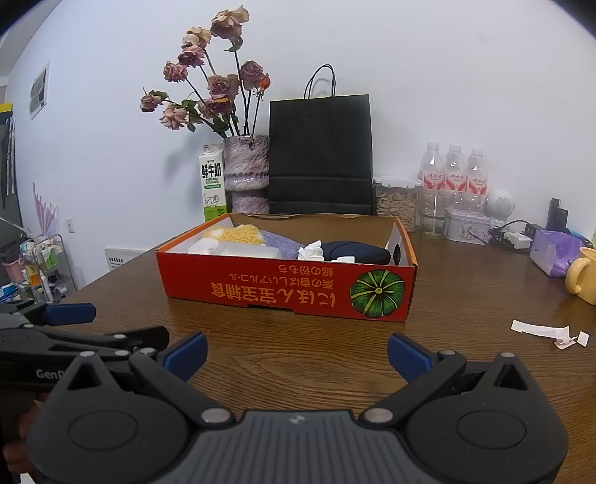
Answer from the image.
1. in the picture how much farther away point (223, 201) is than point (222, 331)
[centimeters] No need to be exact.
~47 cm
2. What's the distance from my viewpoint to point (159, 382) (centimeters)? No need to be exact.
~7 cm
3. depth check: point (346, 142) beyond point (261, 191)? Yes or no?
no
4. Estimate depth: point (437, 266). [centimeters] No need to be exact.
~45 cm
